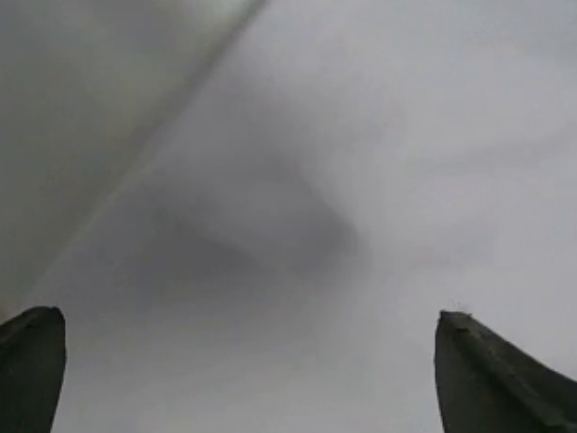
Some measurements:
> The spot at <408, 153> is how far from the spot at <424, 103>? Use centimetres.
1.4 centimetres.
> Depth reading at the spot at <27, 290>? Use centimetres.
19.6 centimetres.
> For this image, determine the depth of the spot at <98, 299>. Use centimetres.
20.0 centimetres.
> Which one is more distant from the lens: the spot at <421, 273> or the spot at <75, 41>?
The spot at <421, 273>.
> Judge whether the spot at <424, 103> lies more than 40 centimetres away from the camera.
No.
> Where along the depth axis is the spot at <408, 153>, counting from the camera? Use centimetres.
19.4 centimetres.
